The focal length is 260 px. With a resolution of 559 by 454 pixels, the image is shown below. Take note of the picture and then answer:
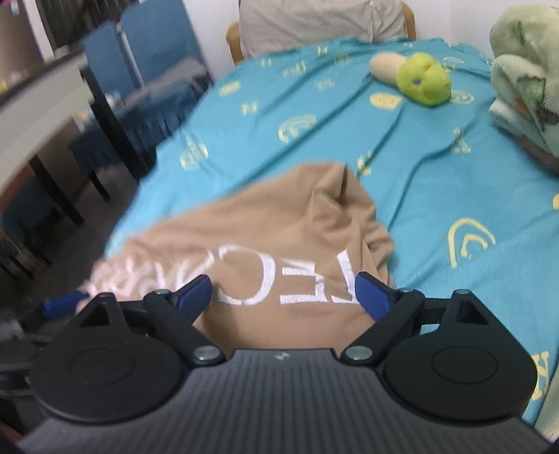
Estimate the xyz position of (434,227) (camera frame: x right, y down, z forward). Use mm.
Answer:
(152, 10, 234)

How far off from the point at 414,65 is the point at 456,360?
534 mm

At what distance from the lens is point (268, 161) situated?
362 mm

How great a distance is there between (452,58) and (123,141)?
3.862 ft

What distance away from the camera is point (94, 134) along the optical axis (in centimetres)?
96.6

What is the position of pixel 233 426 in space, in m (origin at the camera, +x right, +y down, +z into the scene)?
(-0.009, 0.037, 0.035)

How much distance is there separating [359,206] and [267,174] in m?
0.19

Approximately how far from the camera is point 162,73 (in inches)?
44.67

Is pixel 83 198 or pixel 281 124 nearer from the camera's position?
pixel 281 124

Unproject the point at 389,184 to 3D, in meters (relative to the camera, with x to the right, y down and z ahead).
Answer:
(0.122, -0.039, 0.284)

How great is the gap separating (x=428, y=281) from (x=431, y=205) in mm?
98

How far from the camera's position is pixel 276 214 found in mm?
186

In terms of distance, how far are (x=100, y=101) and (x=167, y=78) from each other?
1.521 ft

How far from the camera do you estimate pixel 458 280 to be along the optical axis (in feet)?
0.61

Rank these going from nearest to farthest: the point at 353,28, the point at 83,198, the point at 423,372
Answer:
the point at 423,372 < the point at 353,28 < the point at 83,198

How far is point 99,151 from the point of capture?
104.1 cm

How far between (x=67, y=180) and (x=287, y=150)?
5.582ft

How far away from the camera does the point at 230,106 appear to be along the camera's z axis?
1.934 ft

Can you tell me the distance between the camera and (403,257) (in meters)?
0.22

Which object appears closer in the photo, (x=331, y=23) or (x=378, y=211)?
(x=378, y=211)

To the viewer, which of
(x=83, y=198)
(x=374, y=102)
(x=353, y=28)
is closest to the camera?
(x=374, y=102)

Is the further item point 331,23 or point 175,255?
point 331,23

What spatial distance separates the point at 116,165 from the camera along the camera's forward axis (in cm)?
112.0
